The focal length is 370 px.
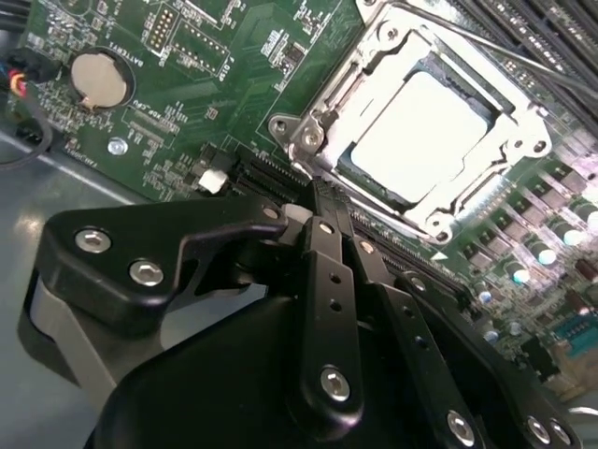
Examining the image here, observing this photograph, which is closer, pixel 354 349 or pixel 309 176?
pixel 354 349

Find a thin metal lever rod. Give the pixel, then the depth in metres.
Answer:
(495, 48), 0.134 metres

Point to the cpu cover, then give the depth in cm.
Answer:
(322,104), 14.1 cm

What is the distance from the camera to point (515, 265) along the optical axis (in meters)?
0.18

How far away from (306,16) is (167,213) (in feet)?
0.29

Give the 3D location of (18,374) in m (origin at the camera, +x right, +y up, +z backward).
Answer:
(-0.169, -0.092, -0.222)

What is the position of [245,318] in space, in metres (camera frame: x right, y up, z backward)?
(-0.011, -0.020, -0.077)

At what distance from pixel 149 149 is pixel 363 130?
0.296 feet

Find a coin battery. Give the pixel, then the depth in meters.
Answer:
(98, 79), 0.137 meters

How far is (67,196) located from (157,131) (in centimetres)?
4.6

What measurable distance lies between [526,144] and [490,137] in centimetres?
1.7

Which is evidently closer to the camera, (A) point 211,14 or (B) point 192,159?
(A) point 211,14

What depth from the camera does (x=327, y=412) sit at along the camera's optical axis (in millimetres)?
58

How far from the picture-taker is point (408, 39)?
5.04 inches

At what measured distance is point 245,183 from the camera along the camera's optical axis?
16.1 cm

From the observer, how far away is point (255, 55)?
138 mm

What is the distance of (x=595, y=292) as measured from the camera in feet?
0.63

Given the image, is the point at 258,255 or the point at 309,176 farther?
the point at 309,176

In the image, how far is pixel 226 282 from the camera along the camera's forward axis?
106 millimetres

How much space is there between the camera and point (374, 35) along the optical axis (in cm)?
12.8
